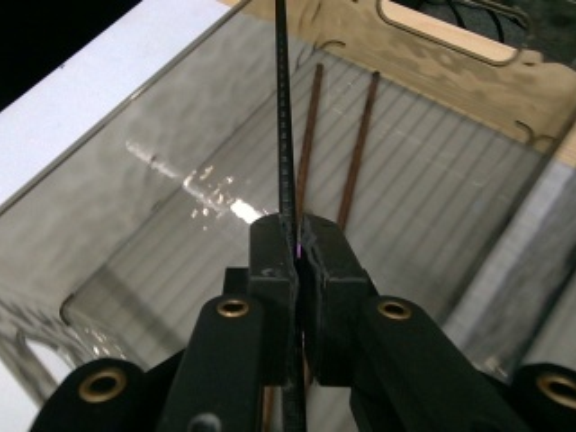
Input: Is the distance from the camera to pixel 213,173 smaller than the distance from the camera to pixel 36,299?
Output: No
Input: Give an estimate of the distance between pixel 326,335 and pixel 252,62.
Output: 19.6 cm
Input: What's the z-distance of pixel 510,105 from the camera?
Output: 23.7 cm
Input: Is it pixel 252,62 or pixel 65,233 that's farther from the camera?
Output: Pixel 252,62
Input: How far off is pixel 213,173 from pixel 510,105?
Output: 17.7 cm
